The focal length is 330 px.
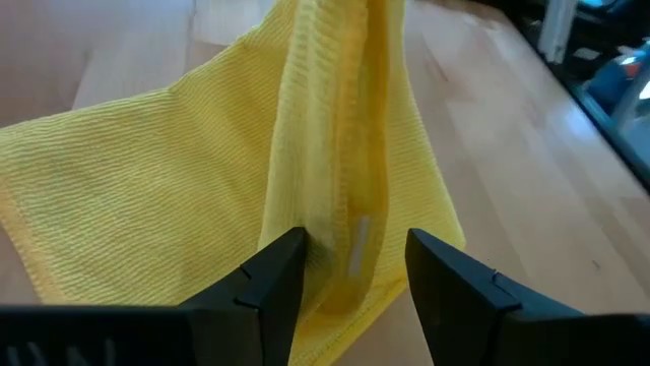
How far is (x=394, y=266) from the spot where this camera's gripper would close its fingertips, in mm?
48

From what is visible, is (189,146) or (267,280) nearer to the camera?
(267,280)

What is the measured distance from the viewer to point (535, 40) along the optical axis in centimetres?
39.9

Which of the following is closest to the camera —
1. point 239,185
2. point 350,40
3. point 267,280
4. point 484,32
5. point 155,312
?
point 155,312

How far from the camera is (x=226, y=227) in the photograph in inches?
5.59

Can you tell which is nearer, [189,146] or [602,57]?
[189,146]

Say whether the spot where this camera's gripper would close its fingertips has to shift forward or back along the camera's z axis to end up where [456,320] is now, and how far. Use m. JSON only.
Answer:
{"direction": "back", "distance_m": 0.038}

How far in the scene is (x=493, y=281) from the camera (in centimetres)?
6.9

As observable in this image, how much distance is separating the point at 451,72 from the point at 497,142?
0.268ft

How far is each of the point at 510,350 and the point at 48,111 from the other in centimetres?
19.6

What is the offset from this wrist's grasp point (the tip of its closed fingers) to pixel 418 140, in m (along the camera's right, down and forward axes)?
(0.031, -0.040, 0.041)

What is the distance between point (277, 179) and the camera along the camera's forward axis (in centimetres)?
11.6

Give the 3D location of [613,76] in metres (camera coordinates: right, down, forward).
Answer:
(0.959, -0.368, 1.090)

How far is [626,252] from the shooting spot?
0.744 feet

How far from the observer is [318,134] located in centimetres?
10.1

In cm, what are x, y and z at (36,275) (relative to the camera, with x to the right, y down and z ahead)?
(-10.0, 3.0, 11.1)

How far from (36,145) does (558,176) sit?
320 millimetres

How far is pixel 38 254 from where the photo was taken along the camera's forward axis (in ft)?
0.370

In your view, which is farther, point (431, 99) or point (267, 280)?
point (431, 99)

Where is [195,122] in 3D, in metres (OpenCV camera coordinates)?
(-0.066, -0.032, 0.163)

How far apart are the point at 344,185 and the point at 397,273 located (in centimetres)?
6.9

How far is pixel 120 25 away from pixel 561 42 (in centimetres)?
45.2

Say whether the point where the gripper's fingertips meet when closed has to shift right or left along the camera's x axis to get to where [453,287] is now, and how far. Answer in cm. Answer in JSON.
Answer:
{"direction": "right", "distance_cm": 1.8}

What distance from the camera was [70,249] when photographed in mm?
116

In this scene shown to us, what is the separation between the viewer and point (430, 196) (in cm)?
15.6

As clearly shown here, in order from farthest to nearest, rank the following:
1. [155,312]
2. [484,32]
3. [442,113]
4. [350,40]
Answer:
[484,32] > [442,113] > [350,40] > [155,312]

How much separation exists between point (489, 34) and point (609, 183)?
0.208 m
